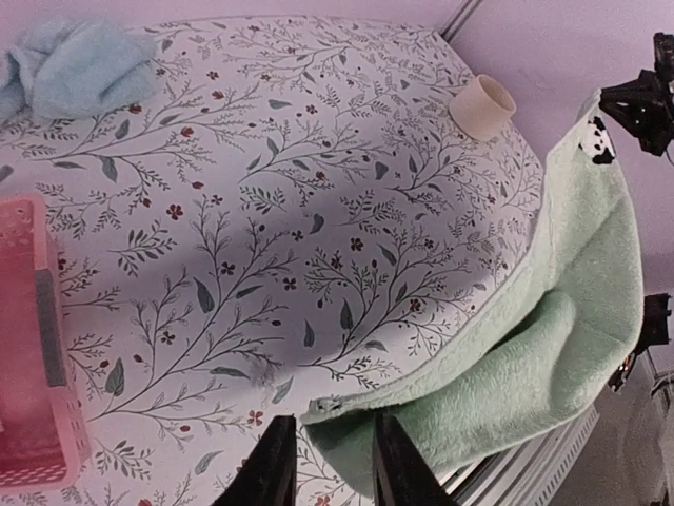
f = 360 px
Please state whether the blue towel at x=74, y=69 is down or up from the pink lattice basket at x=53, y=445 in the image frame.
up
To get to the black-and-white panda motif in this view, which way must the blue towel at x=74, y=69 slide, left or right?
right
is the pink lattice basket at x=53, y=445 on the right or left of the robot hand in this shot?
left
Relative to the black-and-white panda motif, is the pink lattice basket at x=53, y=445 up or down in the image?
down
